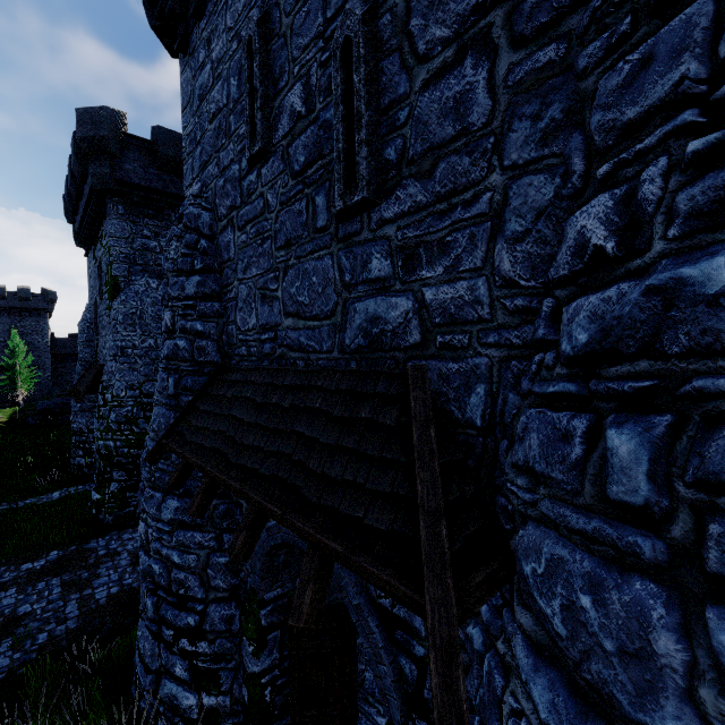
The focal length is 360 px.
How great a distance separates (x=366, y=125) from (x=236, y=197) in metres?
3.33

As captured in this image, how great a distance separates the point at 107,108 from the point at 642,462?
2060 centimetres

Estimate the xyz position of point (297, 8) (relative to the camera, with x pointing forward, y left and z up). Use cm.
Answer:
(452, 81, 441)

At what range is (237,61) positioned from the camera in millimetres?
5832

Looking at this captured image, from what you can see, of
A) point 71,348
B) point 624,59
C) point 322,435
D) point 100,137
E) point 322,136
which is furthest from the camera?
point 71,348

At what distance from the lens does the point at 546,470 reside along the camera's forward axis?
2.07m

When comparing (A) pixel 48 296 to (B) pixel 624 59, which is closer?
(B) pixel 624 59

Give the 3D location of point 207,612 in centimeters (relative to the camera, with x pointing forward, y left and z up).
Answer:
(634, 270, -437)

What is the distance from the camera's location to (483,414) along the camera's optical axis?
2816 millimetres

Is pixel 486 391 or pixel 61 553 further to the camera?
pixel 61 553

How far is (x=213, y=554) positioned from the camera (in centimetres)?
645

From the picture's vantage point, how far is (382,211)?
3547mm

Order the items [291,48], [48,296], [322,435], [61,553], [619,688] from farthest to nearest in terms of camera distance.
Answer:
[48,296] → [61,553] → [291,48] → [322,435] → [619,688]

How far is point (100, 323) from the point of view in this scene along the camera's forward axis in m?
19.1

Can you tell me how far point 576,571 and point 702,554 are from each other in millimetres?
552

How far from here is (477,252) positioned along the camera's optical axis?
9.20ft

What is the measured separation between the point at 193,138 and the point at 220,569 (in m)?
8.42

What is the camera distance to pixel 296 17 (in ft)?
14.9

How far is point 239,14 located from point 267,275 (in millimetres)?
4271

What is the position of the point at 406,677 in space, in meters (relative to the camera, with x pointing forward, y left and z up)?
(3.53, -0.42, -3.07)

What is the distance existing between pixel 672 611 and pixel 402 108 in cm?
390

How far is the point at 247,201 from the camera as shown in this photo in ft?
18.8

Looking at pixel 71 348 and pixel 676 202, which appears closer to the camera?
pixel 676 202
